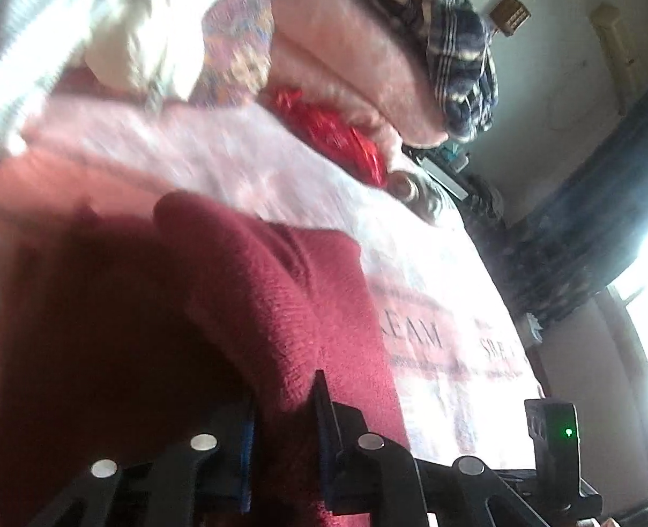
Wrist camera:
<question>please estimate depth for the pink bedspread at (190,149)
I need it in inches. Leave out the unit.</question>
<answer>14.7</answer>
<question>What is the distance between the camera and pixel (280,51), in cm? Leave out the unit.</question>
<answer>61.1</answer>
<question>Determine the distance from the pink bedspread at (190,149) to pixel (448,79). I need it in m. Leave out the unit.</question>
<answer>0.594</answer>
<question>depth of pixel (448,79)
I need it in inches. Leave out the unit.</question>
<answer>24.8</answer>
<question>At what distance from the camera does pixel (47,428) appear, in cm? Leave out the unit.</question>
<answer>11.6</answer>
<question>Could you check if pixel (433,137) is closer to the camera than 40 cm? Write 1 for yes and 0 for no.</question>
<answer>0</answer>
